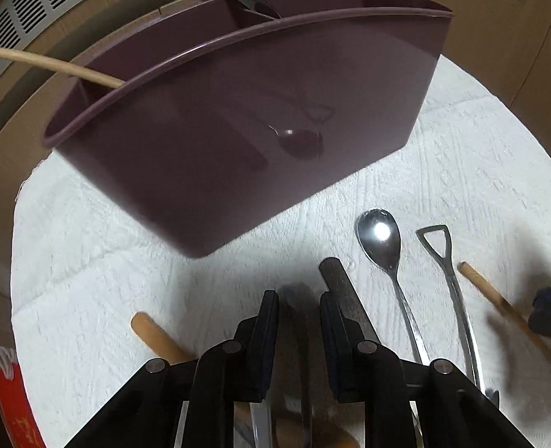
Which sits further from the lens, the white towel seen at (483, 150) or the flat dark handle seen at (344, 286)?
white towel
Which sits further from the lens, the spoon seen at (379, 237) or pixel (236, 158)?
spoon seen at (379, 237)
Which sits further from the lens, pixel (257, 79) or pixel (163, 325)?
pixel (163, 325)
